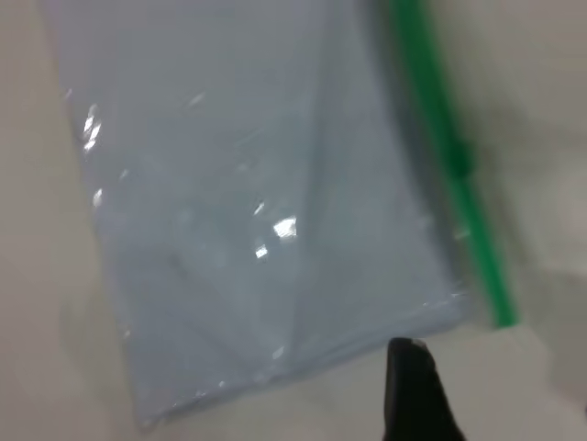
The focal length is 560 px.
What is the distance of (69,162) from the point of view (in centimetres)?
39.4

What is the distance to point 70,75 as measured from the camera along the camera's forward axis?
390mm

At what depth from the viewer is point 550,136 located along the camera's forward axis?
212mm

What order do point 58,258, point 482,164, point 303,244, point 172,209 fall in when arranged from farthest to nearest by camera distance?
point 58,258, point 172,209, point 303,244, point 482,164

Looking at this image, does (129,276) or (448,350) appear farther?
(129,276)

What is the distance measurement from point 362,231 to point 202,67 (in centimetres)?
13.7

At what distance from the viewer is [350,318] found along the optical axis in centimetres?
26.1

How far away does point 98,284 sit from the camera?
37.7cm

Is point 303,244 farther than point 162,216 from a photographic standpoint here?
No

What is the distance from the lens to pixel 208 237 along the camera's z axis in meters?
0.314

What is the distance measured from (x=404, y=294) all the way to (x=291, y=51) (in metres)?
0.132

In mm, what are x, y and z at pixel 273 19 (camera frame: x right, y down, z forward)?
(-8, -105, 286)

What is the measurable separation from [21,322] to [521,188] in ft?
1.231

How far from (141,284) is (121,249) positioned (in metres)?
0.029

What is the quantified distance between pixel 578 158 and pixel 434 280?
7.2 centimetres

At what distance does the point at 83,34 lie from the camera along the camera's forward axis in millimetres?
380

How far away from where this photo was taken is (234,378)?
30.5 cm

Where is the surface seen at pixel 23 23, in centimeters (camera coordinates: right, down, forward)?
(-19.9, -15.2, 42.3)

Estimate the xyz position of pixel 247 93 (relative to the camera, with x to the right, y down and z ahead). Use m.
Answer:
(-0.022, -0.070, 0.297)

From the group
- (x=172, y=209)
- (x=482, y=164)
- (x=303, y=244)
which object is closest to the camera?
(x=482, y=164)

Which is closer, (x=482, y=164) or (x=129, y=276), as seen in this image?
(x=482, y=164)

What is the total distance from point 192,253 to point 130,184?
69 mm

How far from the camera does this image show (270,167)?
28.8cm
